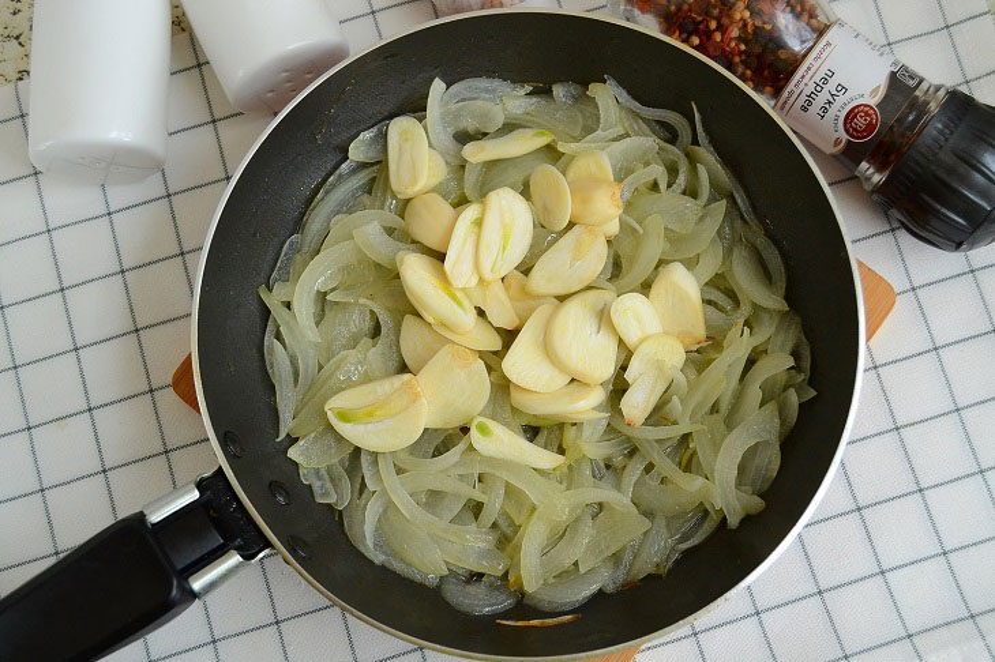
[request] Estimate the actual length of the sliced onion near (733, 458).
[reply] It's 44 mm long.
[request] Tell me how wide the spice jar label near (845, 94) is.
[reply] 42 mm
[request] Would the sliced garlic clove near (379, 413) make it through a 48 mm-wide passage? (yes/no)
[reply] Yes.
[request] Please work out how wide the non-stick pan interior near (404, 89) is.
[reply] Around 233 mm, I'd say.
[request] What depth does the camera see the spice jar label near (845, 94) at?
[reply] It's roughly 496 mm from the lens.
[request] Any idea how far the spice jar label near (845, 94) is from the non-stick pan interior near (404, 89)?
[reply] I get 161 mm.
